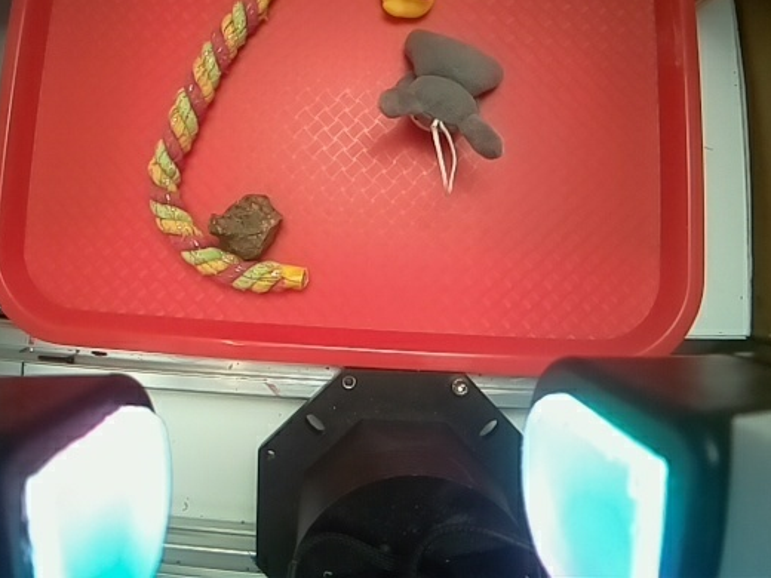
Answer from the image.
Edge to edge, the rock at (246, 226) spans 1.4 inches.
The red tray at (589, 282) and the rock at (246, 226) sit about 8.0 inches from each other.
